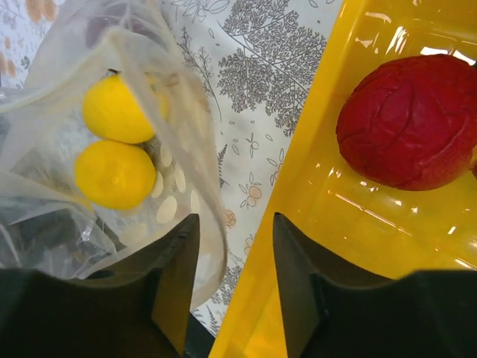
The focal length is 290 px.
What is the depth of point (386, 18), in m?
0.160
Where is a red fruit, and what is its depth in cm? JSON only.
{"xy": [406, 123], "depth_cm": 12.1}
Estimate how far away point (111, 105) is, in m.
0.259
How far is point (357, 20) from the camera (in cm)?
12.6
